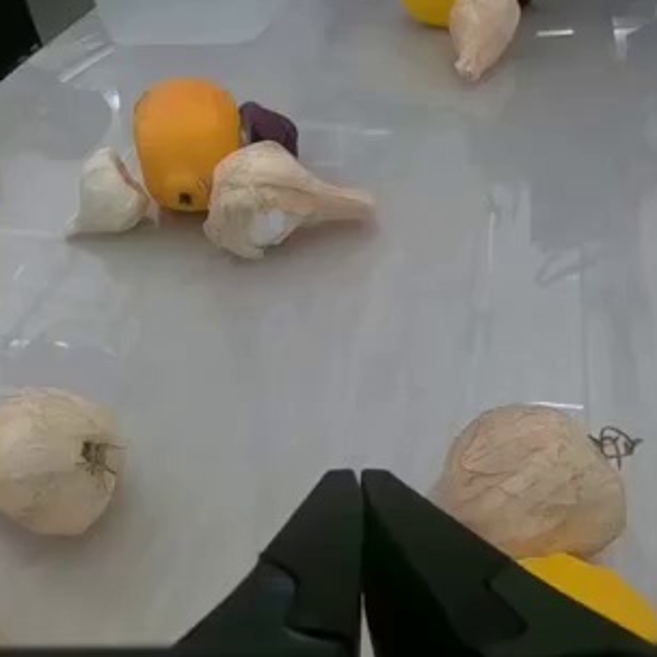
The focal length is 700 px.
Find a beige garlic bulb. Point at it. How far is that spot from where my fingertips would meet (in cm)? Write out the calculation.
Where the fingertips would meet: at (358, 497), depth ~ 10.9 cm
Beige garlic bulb: at (470, 31), depth ~ 37.2 cm
Forward = object depth - fingertip depth = 37.2 - 10.9 = 26.3 cm
Right of the fingertips ~ 8.6 cm
Down from the fingertips ~ -20.5 cm
Straight-line distance = sqrt(forward**2 + right**2 + down**2) = sqrt(26.3**2 + 8.6**2 + (-20.5)**2) = 34.4 cm
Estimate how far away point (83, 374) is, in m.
0.250
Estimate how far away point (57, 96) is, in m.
0.436
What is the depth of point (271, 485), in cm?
20.6
